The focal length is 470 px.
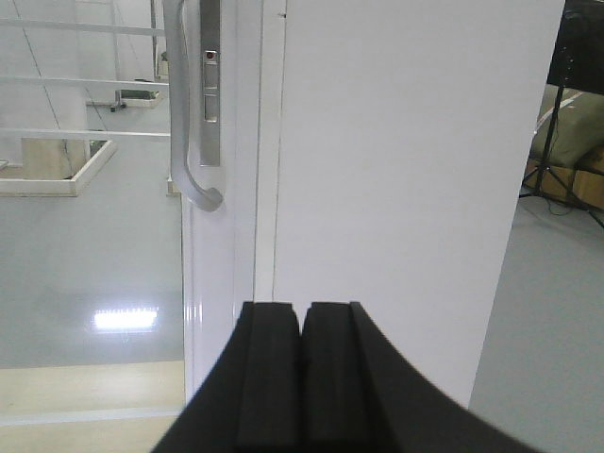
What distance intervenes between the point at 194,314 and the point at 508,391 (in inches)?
44.35

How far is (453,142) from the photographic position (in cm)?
67.9

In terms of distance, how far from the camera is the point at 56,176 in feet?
2.03

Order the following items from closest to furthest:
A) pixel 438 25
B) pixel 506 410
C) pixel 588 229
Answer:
pixel 438 25 → pixel 506 410 → pixel 588 229

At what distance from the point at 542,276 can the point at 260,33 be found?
2014 mm

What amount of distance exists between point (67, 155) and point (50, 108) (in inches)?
2.42

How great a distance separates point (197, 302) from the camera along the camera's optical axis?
27.65 inches

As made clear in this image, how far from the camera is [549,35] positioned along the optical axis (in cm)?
63.5

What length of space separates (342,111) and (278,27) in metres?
0.14

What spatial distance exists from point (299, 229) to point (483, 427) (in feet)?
2.05

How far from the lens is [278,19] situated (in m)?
0.59

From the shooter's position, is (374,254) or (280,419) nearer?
(280,419)

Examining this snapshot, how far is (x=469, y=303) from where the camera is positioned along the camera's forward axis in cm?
78.5

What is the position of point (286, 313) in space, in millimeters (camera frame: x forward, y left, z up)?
(102, 3, -22)

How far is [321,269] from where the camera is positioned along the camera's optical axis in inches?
28.55

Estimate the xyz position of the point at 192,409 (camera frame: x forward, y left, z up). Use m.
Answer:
(0.077, 0.018, -0.032)

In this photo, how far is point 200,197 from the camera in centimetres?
60.2

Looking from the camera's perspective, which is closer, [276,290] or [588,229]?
[276,290]

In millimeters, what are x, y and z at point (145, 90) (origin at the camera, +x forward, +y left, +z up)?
(593, 196, 154)

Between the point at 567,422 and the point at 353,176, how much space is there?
1.12 meters

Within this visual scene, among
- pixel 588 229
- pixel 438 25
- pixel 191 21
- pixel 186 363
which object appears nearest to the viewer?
pixel 191 21

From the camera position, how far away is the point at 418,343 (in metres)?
0.80
